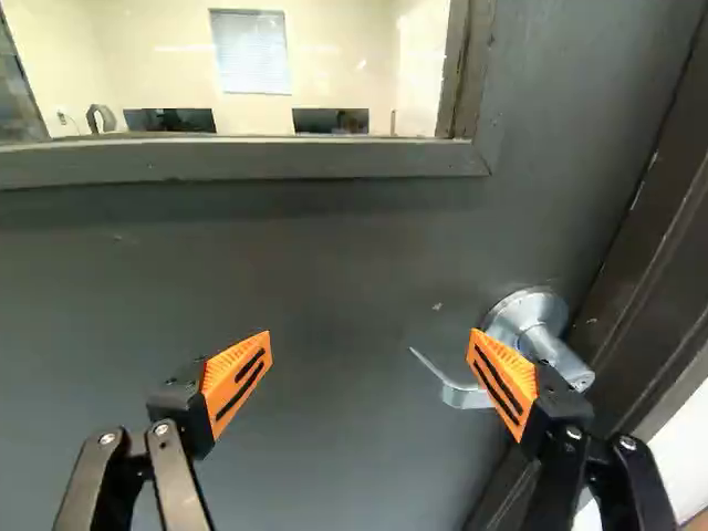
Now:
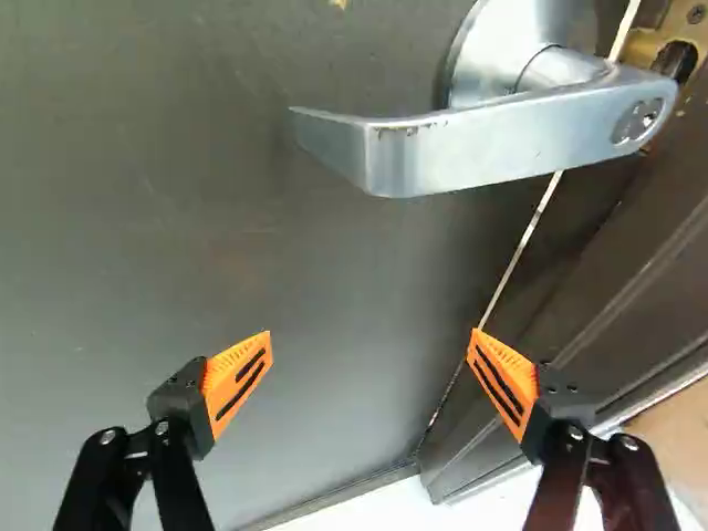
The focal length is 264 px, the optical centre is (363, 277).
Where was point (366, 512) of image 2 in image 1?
out of view
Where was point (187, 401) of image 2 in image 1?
on the gripper
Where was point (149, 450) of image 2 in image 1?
on the gripper
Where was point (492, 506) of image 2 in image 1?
out of view
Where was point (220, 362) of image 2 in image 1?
on the gripper
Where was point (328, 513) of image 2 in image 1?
out of view
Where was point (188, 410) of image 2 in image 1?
on the gripper
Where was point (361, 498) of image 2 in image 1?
out of view
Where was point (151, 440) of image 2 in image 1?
on the gripper
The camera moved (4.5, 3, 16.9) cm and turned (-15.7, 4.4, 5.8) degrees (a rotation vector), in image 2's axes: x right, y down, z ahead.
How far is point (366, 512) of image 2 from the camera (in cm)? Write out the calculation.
Same point in image 1: out of view, so can't triangulate
Estimated depth ≈ 80.9 cm
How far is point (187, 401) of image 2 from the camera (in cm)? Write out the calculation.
Same point in image 1: it moves with the camera, so can't triangulate
Estimated depth ≈ 11.0 cm
